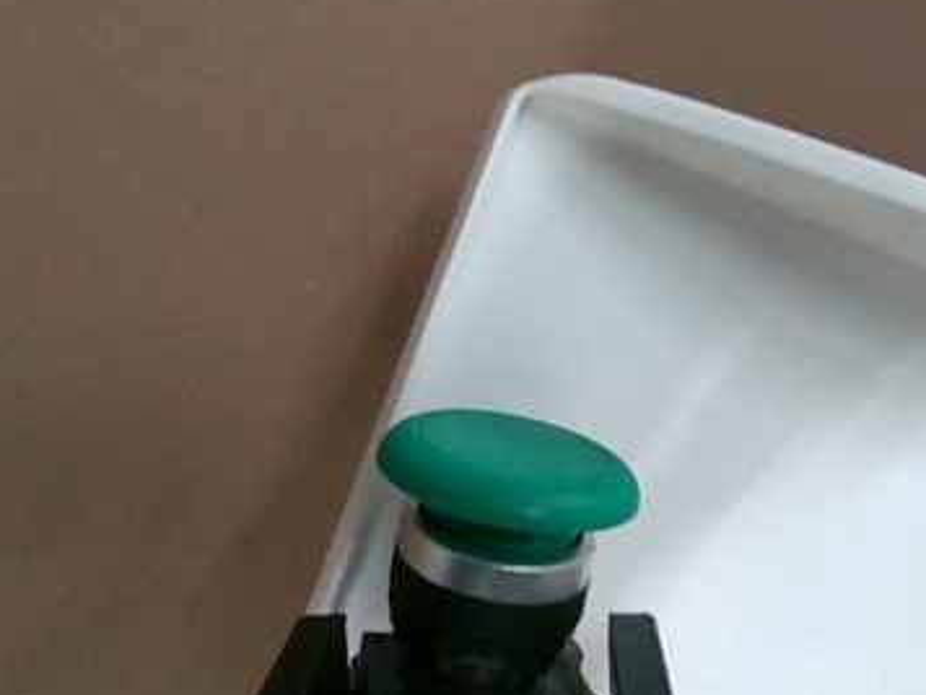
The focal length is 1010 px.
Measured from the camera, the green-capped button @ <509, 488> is thirteen centimetres away.
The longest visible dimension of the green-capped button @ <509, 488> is four centimetres.
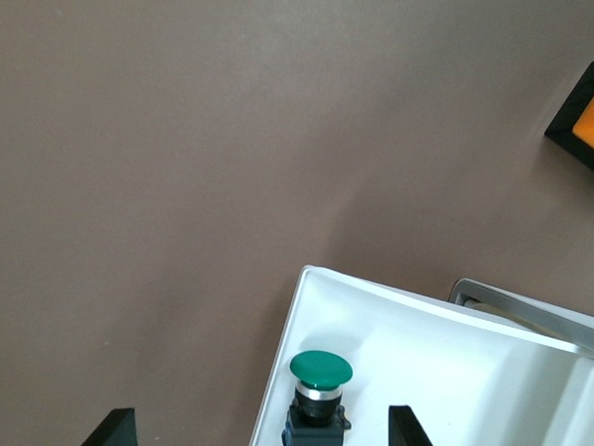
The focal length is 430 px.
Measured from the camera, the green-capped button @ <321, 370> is twenty-six centimetres away.
